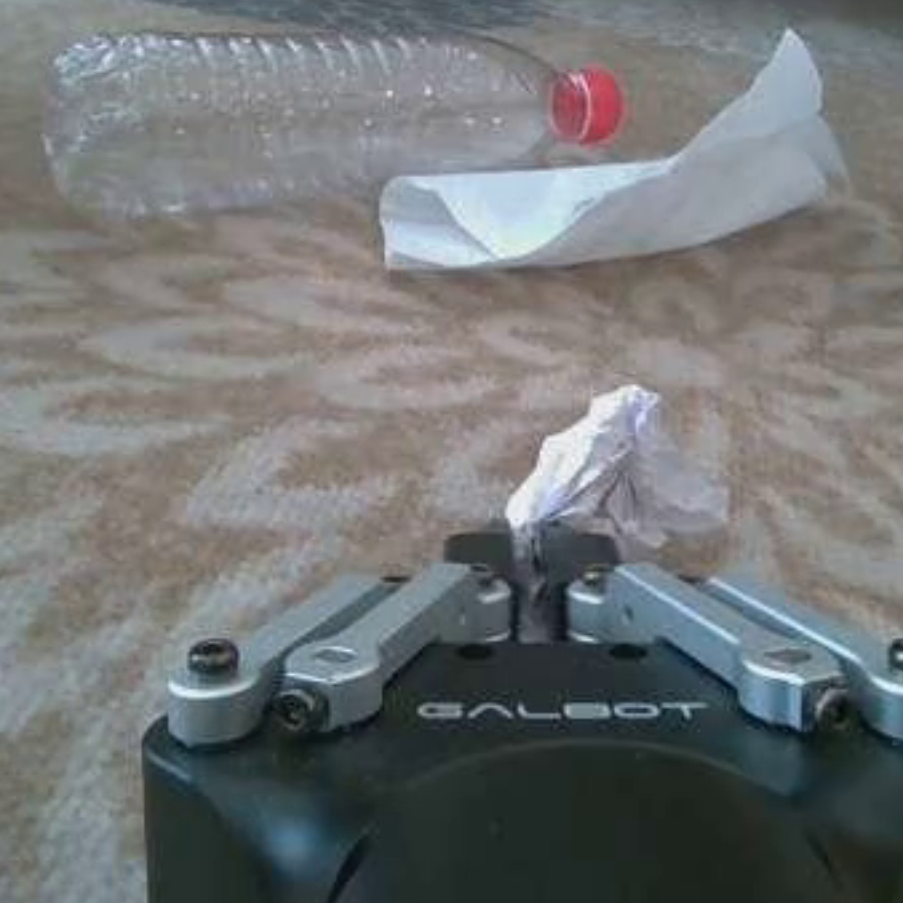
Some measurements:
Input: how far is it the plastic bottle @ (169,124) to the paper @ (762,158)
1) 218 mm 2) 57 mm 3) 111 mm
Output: 1
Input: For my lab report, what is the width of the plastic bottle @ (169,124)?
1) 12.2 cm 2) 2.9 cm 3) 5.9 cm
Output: 3
